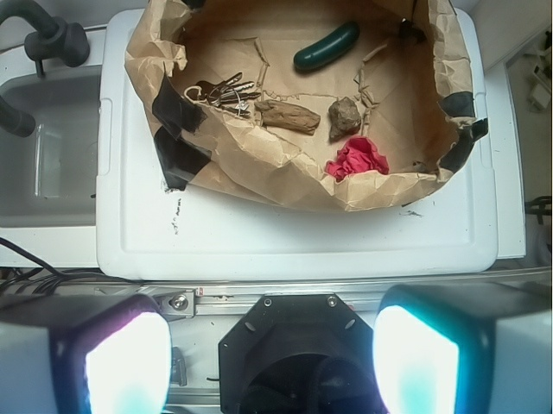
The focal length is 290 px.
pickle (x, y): 327,47
